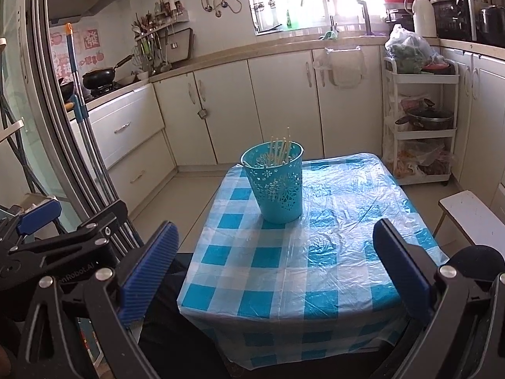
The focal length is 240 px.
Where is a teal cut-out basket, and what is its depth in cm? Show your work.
Position in the image: (277, 186)
Opposite edges: (249, 182), (302, 182)
Apparent size = 302 - 249 = 53 px
True size ≈ 11.1 cm
Depth = focal length × true size / apparent size = 240 × 11.1 / 53 = 50.3 cm
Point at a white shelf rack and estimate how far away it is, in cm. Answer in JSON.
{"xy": [394, 80], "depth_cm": 96.2}
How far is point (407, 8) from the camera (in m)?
1.05
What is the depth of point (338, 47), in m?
1.12
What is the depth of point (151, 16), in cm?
167.1
